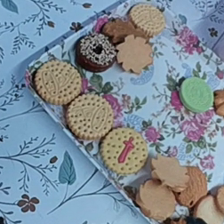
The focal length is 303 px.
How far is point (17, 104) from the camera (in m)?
0.302
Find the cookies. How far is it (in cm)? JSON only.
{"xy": [90, 116], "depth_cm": 29.8}
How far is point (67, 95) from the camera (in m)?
0.303
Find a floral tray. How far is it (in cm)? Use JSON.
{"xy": [157, 125], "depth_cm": 32.0}
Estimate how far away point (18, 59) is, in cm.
32.5
